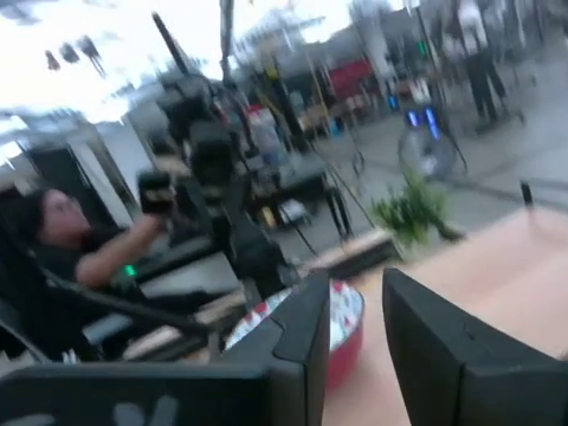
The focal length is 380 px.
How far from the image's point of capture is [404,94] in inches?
153.03

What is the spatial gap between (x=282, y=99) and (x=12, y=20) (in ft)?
10.158

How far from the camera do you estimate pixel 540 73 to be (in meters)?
3.921

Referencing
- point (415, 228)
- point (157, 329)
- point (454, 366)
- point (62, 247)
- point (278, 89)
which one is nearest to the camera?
point (454, 366)

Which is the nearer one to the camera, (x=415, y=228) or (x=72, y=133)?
(x=415, y=228)

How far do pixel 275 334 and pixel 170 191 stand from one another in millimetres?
477

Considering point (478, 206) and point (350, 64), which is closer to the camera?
point (478, 206)

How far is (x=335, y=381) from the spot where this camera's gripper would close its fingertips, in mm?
212

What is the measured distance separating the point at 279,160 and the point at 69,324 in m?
1.063

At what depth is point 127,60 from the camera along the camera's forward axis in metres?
3.671

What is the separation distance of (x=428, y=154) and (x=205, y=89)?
3.087 m

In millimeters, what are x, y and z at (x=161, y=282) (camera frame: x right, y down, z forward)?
(-384, 219, 1250)

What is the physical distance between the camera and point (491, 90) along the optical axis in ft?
12.140

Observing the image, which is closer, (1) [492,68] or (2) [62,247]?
(2) [62,247]

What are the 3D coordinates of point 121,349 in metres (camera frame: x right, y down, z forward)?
(-0.355, 0.300, 0.872)

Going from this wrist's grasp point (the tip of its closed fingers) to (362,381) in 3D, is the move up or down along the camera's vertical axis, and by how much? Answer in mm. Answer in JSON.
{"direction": "down", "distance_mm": 118}

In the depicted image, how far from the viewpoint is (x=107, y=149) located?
385.2 centimetres

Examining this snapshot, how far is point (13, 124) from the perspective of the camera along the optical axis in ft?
11.801

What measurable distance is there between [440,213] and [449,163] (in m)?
2.879

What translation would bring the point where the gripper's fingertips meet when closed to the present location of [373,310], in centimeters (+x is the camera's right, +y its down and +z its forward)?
(7.2, 8.2, 28.2)

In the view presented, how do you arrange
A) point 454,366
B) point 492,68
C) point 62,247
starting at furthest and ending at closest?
point 492,68 → point 62,247 → point 454,366

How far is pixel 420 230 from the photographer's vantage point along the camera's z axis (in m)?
0.677

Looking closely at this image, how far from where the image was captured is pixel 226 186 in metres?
0.531

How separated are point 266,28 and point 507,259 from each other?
12.740ft

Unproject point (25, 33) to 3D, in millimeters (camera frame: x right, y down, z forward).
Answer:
(-2189, -1526, 3448)

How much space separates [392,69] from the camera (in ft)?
12.590

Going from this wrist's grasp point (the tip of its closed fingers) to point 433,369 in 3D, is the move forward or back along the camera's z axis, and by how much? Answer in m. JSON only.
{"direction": "back", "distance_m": 0.040}
